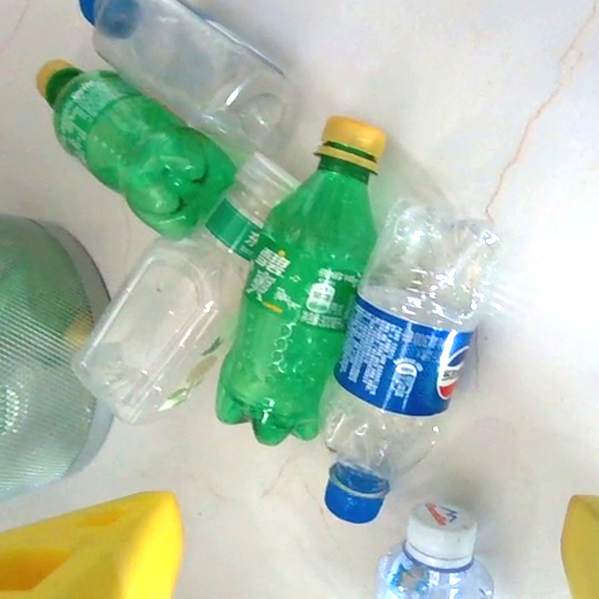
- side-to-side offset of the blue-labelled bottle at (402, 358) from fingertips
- Close to 13 millimetres to the right.
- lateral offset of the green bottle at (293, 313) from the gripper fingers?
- 36 millimetres to the left, approximately.
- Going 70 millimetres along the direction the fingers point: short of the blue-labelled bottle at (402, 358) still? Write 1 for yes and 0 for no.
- 1
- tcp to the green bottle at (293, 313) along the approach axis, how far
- The green bottle at (293, 313) is 154 millimetres ahead.
